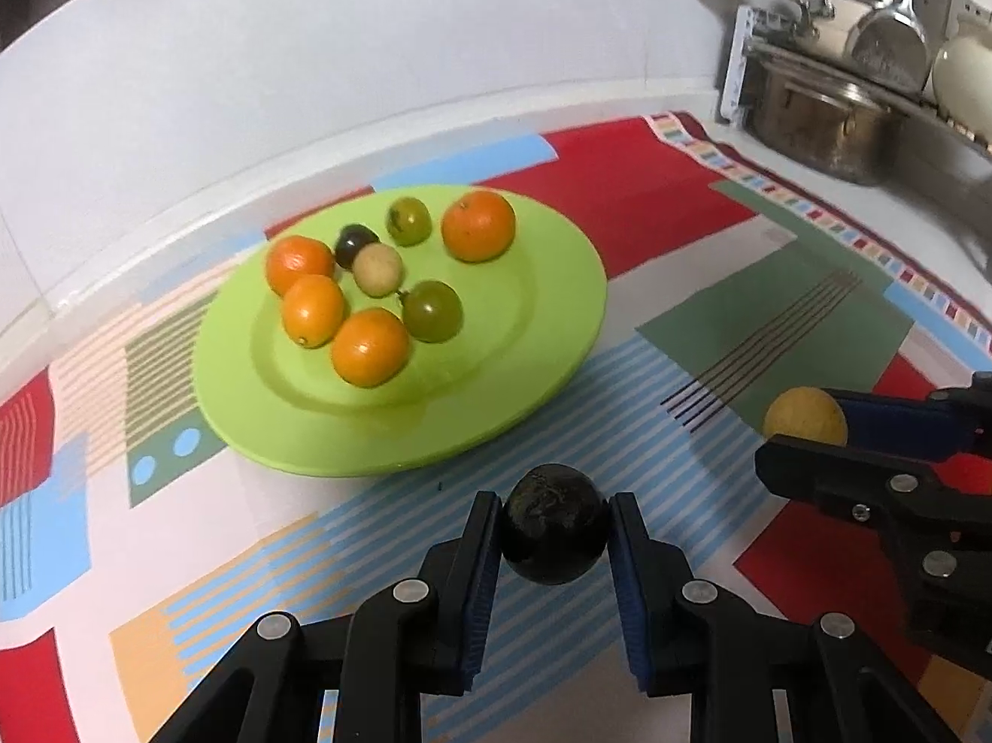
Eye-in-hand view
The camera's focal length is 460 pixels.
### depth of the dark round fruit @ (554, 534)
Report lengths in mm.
Roughly 105 millimeters.

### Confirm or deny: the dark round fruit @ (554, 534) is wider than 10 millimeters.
yes

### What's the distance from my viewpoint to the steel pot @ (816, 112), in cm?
37.0 centimeters.

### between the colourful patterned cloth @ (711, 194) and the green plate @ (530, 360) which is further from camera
The colourful patterned cloth, I'd say.

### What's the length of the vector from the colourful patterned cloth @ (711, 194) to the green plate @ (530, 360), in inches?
roughly 9.8 inches

